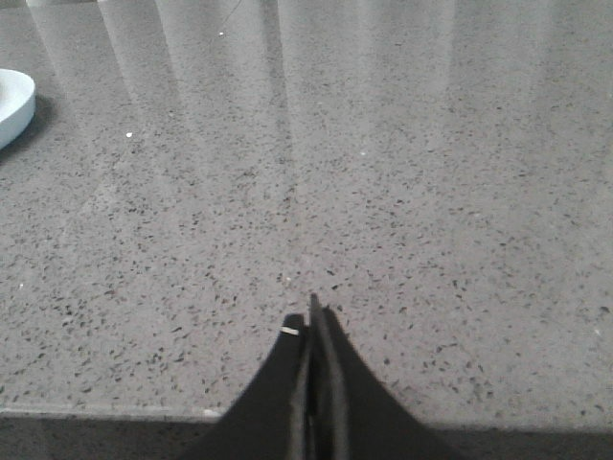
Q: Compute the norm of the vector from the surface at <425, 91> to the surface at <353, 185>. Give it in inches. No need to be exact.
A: I'd say 5 in.
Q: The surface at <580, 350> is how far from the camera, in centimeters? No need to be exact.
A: That's 16 cm.
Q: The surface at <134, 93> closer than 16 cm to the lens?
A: Nope.
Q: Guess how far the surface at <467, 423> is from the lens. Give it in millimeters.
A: Somewhere near 139 mm.
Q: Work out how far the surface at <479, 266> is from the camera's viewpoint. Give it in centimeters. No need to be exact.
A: Close to 19 cm.
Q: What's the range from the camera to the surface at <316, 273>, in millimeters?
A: 194 mm, roughly.
